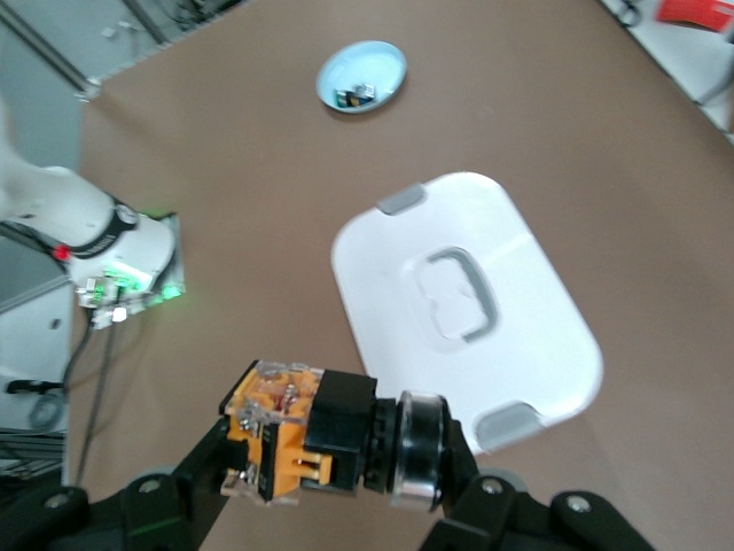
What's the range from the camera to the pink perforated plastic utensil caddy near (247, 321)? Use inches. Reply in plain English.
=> I can't see the pink perforated plastic utensil caddy here.
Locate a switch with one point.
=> (322, 441)
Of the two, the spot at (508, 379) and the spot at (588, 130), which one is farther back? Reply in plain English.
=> Looks like the spot at (588, 130).
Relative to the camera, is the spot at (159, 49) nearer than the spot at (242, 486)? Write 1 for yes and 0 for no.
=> 0
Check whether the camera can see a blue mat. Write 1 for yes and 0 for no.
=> 0
